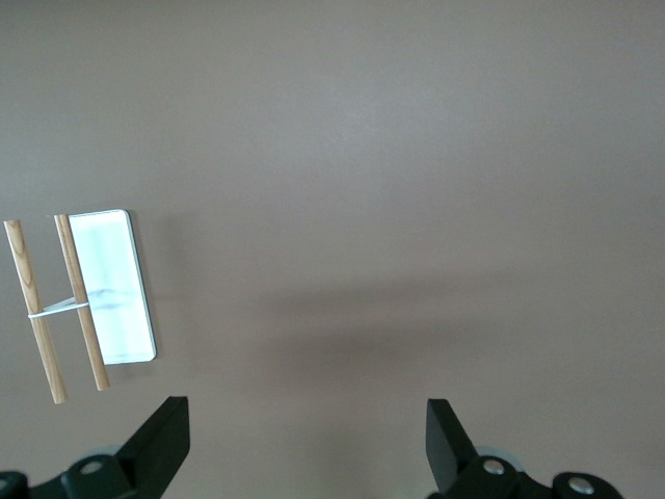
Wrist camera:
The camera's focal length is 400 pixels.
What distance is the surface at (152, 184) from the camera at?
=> The image puts the surface at (152, 184) at a depth of 0.588 m.
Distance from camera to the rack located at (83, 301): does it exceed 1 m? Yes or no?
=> No
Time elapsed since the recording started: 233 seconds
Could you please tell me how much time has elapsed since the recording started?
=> 233 seconds
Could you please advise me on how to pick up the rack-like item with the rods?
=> Please grip it gently by one of its rods and lift slowly, keeping it from tipping or twisting.
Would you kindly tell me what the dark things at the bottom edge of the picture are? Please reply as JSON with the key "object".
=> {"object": "gripper fingers"}
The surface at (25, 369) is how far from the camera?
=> The estimated depth of the surface at (25, 369) from the camera is 0.668 m.
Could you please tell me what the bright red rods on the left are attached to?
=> The rods on the left are actually a light wood colour rather than bright red, and they are attached to a pale flat panel.
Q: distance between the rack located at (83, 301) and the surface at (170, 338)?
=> distance from the rack located at (83, 301) to the surface at (170, 338) is roughly 0.143 m
